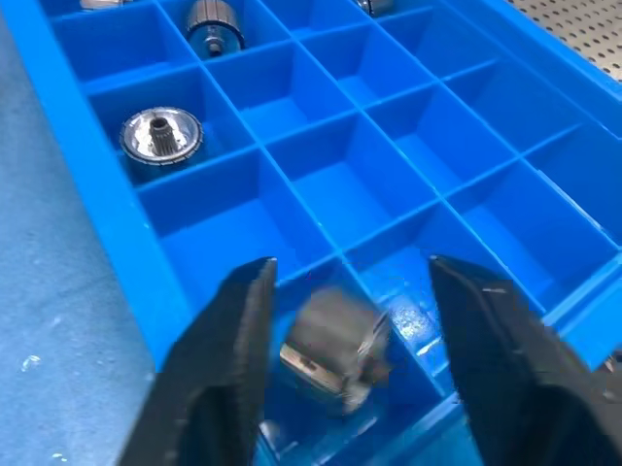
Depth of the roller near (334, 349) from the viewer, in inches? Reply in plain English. The roller near (334, 349) is at a depth of 4.2 inches.
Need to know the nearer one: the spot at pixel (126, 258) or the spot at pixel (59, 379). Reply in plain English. Weighing the spot at pixel (126, 258) against the spot at pixel (59, 379) for camera distance, the nearer is the spot at pixel (126, 258).
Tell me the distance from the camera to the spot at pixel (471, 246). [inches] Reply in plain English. The spot at pixel (471, 246) lies at roughly 5.9 inches from the camera.
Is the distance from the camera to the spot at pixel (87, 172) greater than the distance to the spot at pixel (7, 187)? No
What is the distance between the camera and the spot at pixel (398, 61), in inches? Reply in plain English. The spot at pixel (398, 61) has a depth from the camera of 8.2 inches.
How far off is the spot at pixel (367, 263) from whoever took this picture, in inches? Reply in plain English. Judging by eye, the spot at pixel (367, 263) is 6.4 inches from the camera.
